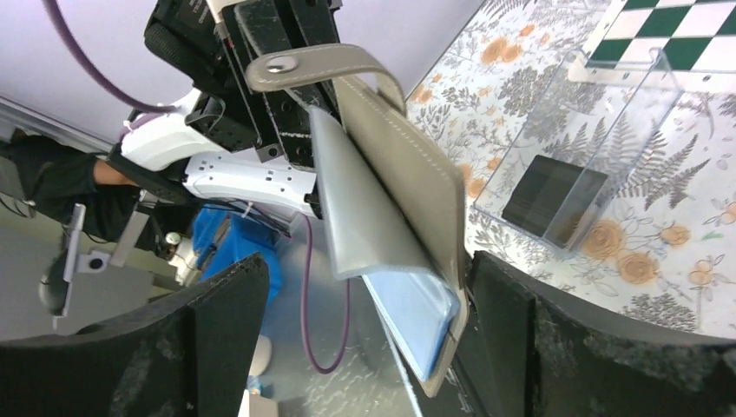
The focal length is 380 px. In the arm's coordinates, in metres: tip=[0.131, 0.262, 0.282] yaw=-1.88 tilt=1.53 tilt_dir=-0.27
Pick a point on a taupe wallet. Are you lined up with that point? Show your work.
Taupe wallet: at (394, 221)
Spot straight below the gripper: (630, 372)
Gap right in the image ≈ 0.021 m (measured parallel to the ground, though from here the point appears left of the landing spot)
Gap up in the image ≈ 0.004 m
Image right, in the arm's axes = (cos(yaw), sin(yaw)) = (cos(-1.88), sin(-1.88)) = (-0.304, -0.953)
Image up, in the arm's axes = (-sin(yaw), cos(yaw)) = (0.953, -0.304)
Move = gap right · image right + gap up · image up = 0.021 · (-0.304, -0.953) + 0.004 · (0.953, -0.304) = (-0.003, -0.021) m
New position = tip + move = (0.131, 0.262) + (-0.003, -0.021) = (0.128, 0.241) m
Length of the move = √((-0.003)² + (-0.021)²) = 0.021 m
Lined up (within 0.02 m)? 0.021 ≥ 0.02, so no
